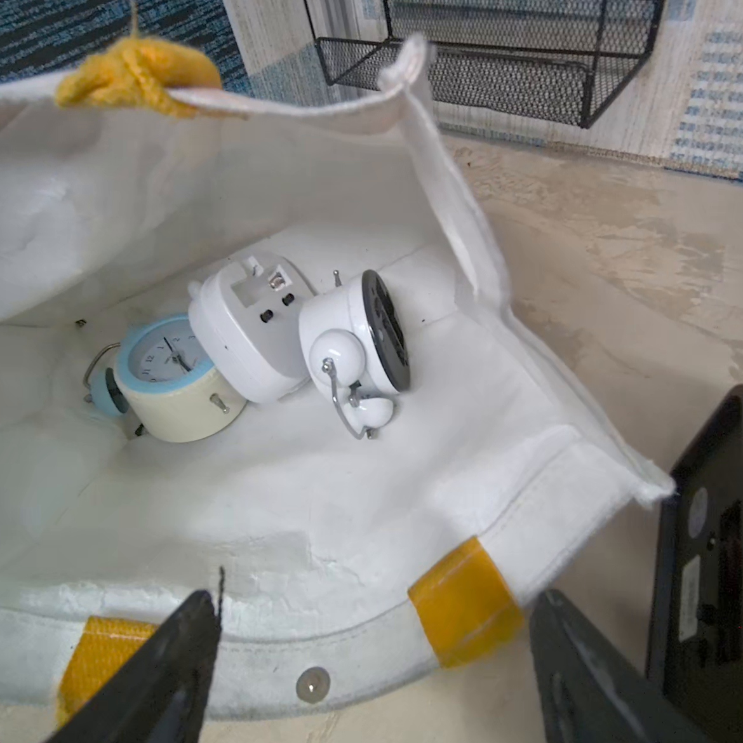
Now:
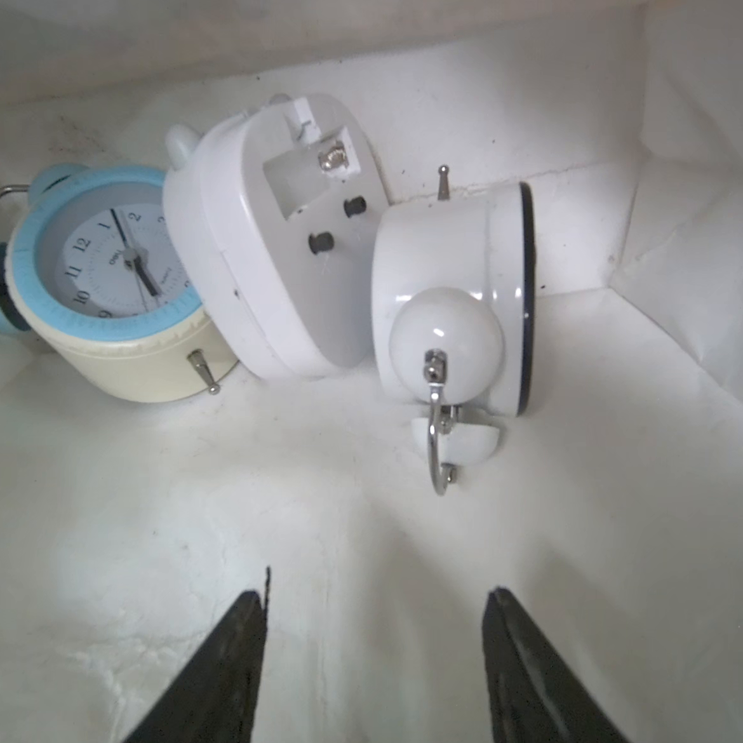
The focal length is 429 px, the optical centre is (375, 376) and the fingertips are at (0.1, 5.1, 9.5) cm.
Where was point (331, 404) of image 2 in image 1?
[299, 413]
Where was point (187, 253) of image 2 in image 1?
[203, 339]
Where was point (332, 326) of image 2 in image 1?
[283, 361]
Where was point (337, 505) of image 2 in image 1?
[311, 467]
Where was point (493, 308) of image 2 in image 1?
[355, 333]
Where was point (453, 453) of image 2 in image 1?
[365, 418]
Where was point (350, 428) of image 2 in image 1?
[312, 424]
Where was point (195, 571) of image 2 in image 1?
[235, 515]
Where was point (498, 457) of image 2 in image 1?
[396, 420]
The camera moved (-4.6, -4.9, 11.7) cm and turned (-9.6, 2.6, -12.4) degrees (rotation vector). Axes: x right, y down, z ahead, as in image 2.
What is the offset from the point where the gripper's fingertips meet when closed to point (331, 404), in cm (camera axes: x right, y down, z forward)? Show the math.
Match in image 1: (299, 413)
Lens distortion: small
With the camera's turn undone = (299, 413) rotated by (9.6, -2.6, 12.4) degrees = (280, 322)
Disparity in y = 322 − 404 = -82 px
Pixels from centre = 322 − 376 = -54 px
Depth = (focal length × move down − pixels from centre × move ahead) / disparity = (429 × (-4.9) − (-54) × 11.7) / (-82) = (-2102.1 − (-631.8)) / (-82) = -1470.3 / (-82) = 17.9 cm
Right of the camera = (x − centre x) × depth / focal length = (331 − 375) × 17.9 / 429 = -1.8 cm
Down from the camera = (y − centre y) × depth / focal length = (404 − 376) × 17.9 / 429 = 1.2 cm
Offset = (right, down, depth) − fingertips = (-1.8, 1.2, 17.9) − (0.1, 5.1, 9.5) = (-1.9, -3.9, 8.4) cm
Would closing now pinch that exact spot? no
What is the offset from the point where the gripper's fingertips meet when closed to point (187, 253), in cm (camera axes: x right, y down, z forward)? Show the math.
Match in image 1: (203, 339)
Lens distortion: small, but non-square pixels can throw off triangulation
Depth by eye ≈ 13.9 cm
Right of the camera ≈ -6.1 cm
Down from the camera ≈ -3.7 cm
Offset = (right, down, depth) − fingertips = (-6.1, -3.7, 13.9) − (0.1, 5.1, 9.5) = (-6.2, -8.8, 4.4) cm
Would closing now pinch that exact spot? no
